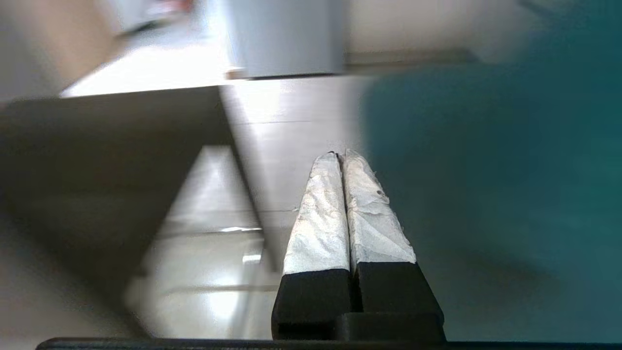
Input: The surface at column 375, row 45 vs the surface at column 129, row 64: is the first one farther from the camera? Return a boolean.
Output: False
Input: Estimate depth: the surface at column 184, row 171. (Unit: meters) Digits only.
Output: 0.37
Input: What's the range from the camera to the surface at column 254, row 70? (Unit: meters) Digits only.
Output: 1.99
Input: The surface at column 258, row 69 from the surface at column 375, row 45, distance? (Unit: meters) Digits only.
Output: 0.74
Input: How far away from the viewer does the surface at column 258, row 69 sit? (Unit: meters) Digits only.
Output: 1.97
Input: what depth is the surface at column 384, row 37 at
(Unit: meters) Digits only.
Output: 1.90
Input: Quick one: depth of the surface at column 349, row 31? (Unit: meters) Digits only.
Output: 1.90
